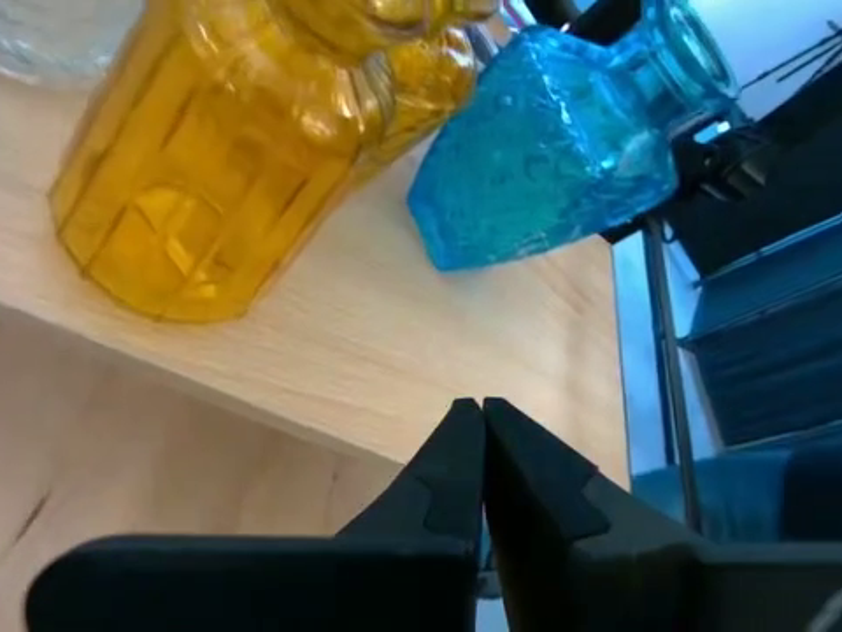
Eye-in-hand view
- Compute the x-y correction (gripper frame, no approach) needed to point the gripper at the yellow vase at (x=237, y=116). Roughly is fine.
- Move the gripper 5 cm left and 6 cm up.
